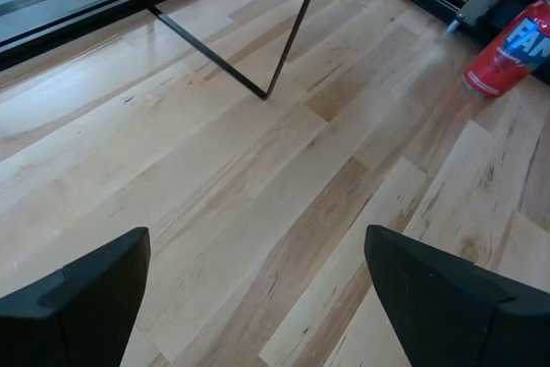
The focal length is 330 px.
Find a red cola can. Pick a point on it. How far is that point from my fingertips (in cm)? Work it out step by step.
Where the fingertips would meet: at (259, 244), depth ≈ 11.0 cm
Red cola can: at (518, 50), depth ≈ 41.7 cm
Ahead = object depth - fingertip depth = 41.7 - 11.0 = 30.7 cm
Right of the fingertips ≈ 36.1 cm
Down from the fingertips ≈ -19.3 cm
Distance = √(ahead² + right² + down²) = √(30.7² + 36.1² + (-19.3)²) = 51.2 cm
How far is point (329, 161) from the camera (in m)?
0.360
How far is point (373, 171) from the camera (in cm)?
36.6
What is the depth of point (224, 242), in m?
0.291
